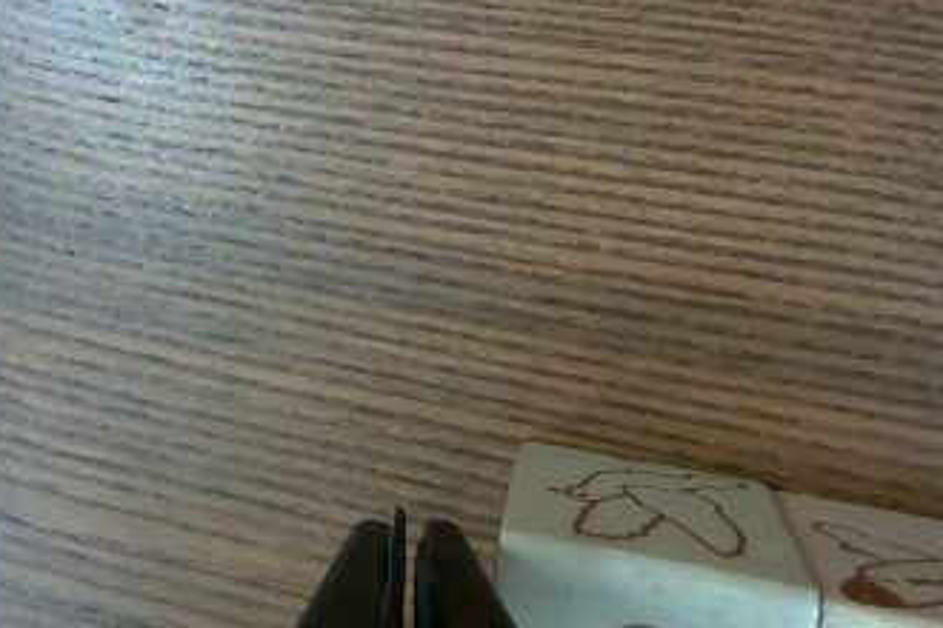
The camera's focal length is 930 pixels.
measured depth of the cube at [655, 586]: 3.4 inches.
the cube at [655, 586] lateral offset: 0.9 inches to the right.
